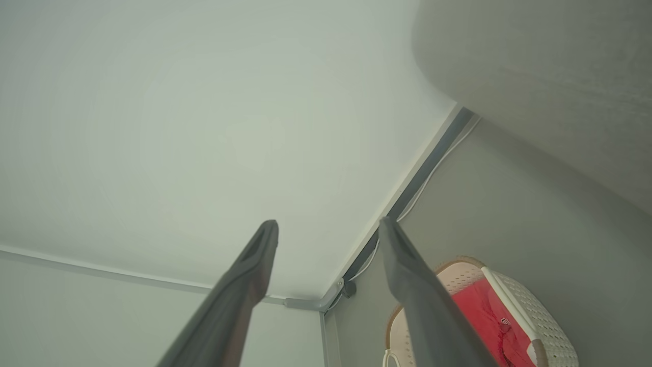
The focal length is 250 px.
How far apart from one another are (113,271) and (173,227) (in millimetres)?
320

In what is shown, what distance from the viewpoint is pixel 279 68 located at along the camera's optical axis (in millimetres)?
583

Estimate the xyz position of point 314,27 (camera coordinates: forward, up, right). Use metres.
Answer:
(0.548, 0.384, -0.024)

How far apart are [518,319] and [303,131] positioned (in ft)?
1.91

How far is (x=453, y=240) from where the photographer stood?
65.7 cm

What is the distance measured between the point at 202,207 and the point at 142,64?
385mm

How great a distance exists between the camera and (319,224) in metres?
0.86

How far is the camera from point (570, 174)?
1.451 ft

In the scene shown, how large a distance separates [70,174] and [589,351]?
3.789ft

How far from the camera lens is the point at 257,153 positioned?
0.69 m

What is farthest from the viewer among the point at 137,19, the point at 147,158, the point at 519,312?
the point at 147,158

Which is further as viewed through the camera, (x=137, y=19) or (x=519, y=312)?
(x=137, y=19)

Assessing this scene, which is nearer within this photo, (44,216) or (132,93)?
(132,93)

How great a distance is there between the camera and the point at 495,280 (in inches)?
14.58

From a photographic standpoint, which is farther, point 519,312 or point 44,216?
point 44,216

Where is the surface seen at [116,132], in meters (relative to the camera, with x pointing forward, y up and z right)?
(0.612, 0.173, -0.515)

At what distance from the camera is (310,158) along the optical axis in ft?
2.37

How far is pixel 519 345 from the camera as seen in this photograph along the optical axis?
38.3cm

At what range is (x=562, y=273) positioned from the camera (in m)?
0.41

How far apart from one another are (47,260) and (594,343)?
1.43 m

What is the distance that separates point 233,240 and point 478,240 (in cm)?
71.8

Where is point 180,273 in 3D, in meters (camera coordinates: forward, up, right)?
(0.898, -0.257, -0.518)

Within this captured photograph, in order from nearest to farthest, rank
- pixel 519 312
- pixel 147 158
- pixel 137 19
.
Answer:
pixel 519 312 < pixel 137 19 < pixel 147 158
